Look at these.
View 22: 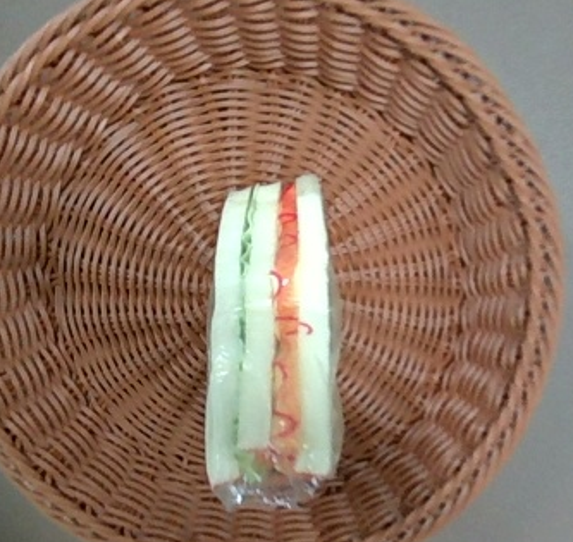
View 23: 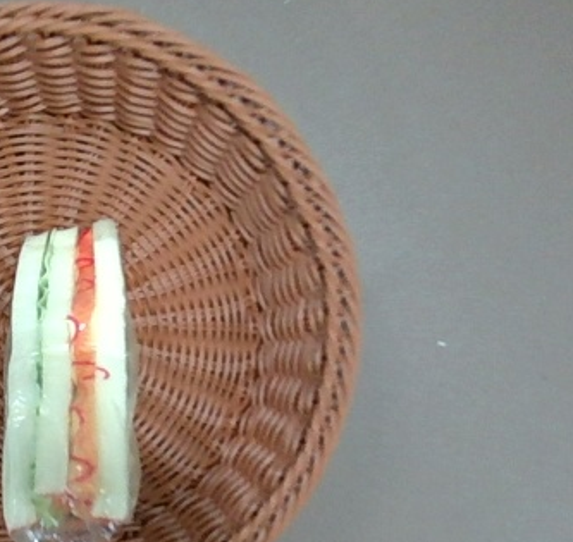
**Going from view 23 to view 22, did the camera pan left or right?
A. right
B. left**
B.

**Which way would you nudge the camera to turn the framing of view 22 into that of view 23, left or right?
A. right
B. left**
A.

